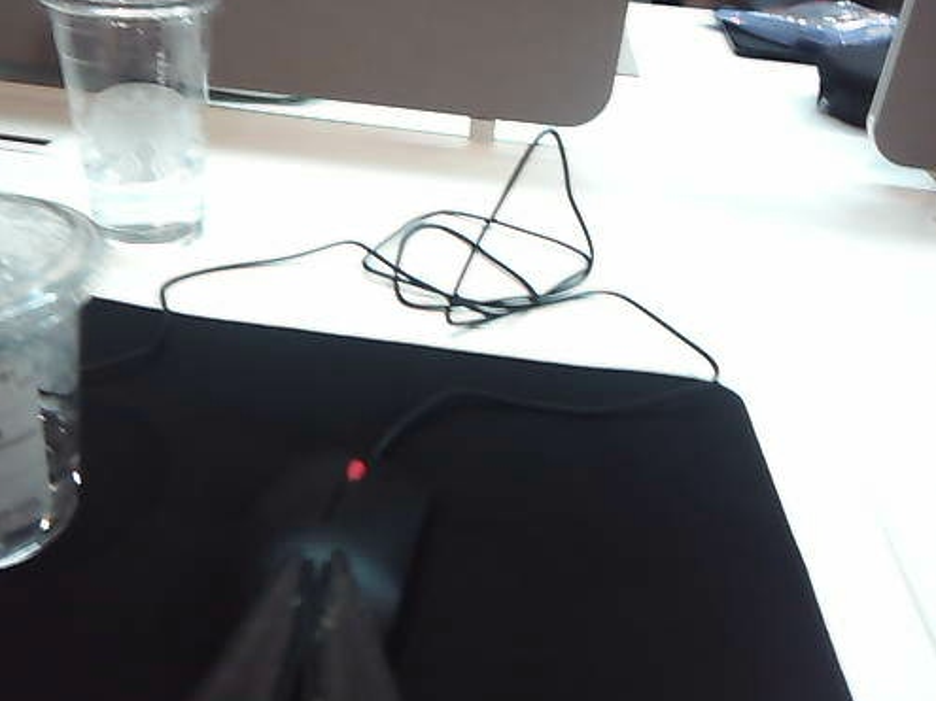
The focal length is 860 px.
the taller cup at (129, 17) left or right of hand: left
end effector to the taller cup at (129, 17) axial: 368 mm
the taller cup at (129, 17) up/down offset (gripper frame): down 45 mm
